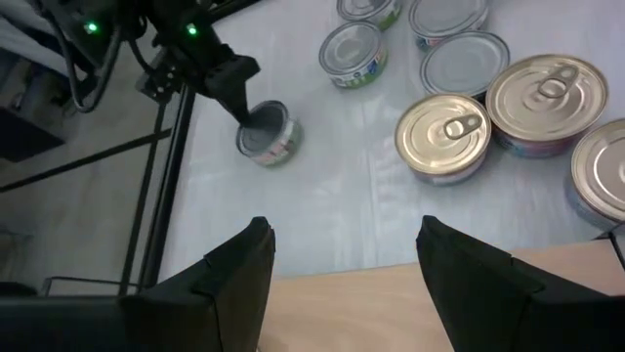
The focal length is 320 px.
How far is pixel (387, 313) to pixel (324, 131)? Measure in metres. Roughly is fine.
I'd say 0.24m.

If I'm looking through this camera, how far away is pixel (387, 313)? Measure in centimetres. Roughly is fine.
I'd say 27cm.

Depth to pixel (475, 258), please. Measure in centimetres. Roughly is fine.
Roughly 7cm from the viewpoint.

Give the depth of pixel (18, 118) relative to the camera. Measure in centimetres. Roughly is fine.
It's about 274cm away.

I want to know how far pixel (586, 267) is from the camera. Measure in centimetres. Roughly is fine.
About 22cm from the camera.

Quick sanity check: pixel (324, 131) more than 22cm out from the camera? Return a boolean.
True

